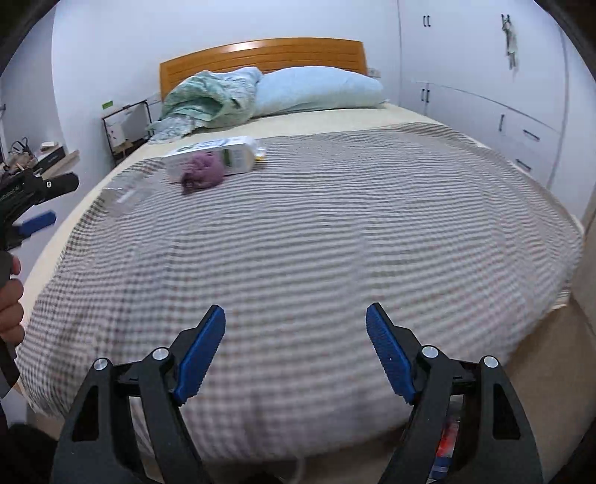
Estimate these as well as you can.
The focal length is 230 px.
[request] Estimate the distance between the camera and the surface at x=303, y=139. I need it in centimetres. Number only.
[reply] 65.4
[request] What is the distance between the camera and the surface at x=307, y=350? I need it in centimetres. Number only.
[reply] 18.4
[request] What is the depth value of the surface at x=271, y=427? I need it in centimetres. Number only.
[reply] 13.8
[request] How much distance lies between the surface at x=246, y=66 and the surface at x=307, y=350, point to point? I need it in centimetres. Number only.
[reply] 189.3
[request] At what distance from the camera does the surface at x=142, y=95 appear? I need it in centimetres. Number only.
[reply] 121.9
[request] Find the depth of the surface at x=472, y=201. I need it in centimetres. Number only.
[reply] 36.0
